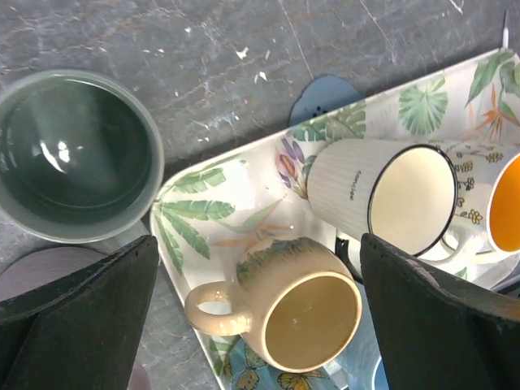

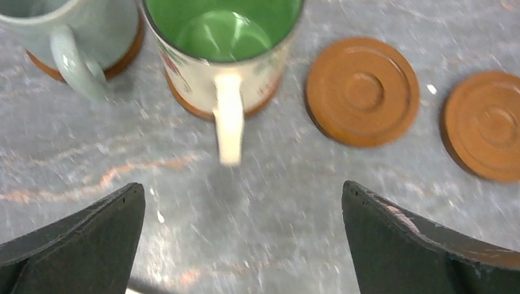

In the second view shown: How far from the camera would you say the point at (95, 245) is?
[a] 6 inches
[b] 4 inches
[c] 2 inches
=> b
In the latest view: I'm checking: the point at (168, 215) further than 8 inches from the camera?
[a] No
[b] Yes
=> b
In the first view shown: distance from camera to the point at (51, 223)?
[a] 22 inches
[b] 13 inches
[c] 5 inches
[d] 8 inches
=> d
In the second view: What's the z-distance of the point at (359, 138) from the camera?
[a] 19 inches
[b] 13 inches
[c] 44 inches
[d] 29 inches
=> b
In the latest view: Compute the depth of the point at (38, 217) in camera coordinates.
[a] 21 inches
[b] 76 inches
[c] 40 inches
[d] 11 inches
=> d
